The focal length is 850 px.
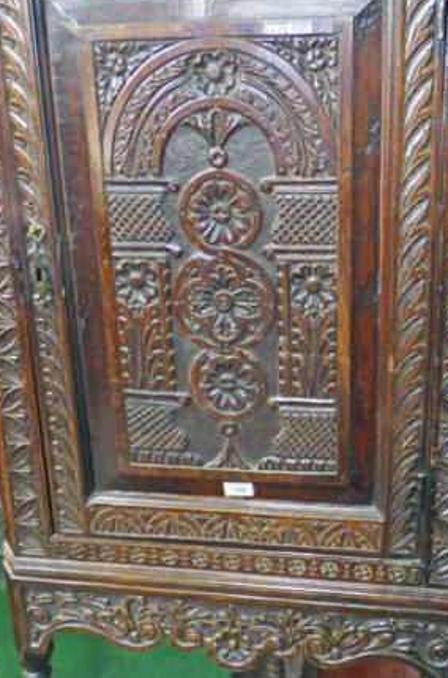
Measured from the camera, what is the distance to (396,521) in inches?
44.5

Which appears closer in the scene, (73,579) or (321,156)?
(321,156)

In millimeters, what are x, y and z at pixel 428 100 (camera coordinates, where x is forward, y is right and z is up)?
(993, 237, 275)

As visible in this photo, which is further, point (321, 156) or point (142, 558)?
point (142, 558)

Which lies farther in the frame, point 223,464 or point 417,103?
point 223,464

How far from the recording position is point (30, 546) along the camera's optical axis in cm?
127

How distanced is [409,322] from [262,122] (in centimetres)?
31

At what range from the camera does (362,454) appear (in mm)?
1133

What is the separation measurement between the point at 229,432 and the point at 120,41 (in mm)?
518

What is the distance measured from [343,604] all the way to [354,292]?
45 centimetres

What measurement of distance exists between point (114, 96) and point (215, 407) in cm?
42

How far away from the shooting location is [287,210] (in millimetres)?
1068

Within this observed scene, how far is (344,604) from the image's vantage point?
118 centimetres

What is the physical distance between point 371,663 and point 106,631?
92cm

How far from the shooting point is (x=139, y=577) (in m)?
1.24

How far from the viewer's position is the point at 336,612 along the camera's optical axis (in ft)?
3.89

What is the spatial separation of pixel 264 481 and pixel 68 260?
15.8 inches

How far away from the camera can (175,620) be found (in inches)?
49.5

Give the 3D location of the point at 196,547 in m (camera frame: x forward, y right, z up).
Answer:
(1.22, -0.04, -0.30)

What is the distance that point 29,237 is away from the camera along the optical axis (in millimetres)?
1141

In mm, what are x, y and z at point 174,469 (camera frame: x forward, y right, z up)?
(1195, -70, -185)
